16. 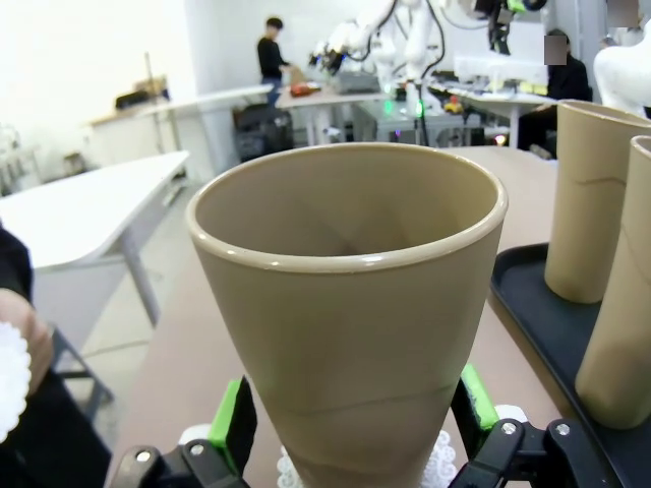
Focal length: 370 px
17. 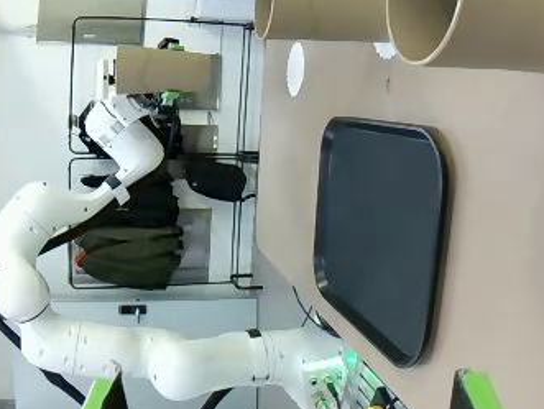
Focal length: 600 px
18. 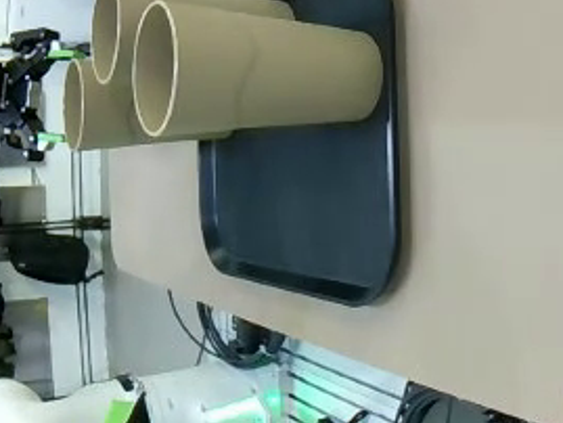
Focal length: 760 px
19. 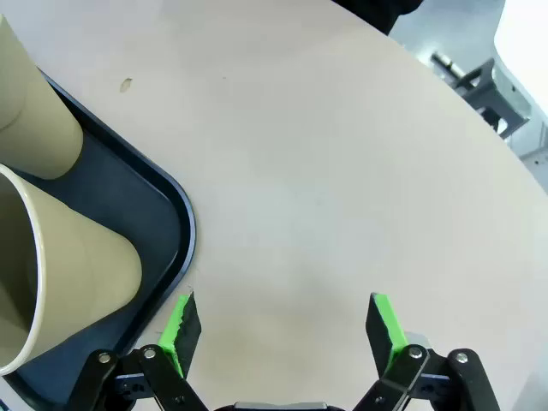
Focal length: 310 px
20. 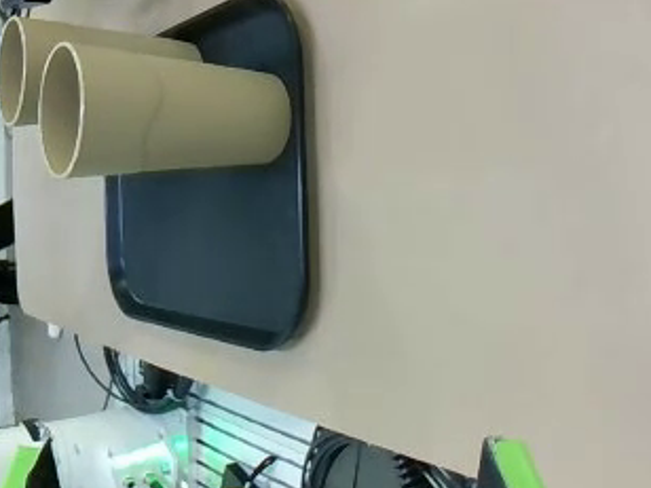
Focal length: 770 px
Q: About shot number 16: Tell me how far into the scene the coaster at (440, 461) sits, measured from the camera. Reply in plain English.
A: Seen from the camera, the coaster at (440, 461) lies at a depth of 0.17 m.
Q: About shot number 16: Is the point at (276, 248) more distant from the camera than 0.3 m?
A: nope
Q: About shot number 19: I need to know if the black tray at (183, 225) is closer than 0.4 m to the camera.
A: yep
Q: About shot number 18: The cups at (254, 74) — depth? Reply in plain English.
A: From the lens, the cups at (254, 74) is about 0.47 m away.
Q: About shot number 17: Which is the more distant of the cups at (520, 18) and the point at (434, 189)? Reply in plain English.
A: Checking the cups at (520, 18) against the point at (434, 189), the farther from the camera turns out to be the point at (434, 189).
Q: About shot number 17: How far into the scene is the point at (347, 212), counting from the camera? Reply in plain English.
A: In camera coordinates, the point at (347, 212) has a depth of 0.82 m.
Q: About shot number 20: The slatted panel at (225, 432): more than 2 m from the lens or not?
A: nope
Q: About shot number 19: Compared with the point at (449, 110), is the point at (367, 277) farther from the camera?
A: nope
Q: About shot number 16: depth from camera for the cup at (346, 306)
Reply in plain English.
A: The cup at (346, 306) lies at roughly 0.07 m from the camera.
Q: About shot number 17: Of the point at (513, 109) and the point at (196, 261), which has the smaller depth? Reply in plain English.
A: In the comparison between the point at (513, 109) and the point at (196, 261), the closer to the camera is the point at (513, 109).
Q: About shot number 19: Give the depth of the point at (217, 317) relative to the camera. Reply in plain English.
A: From where the picture was taken, the point at (217, 317) is about 0.24 m away.
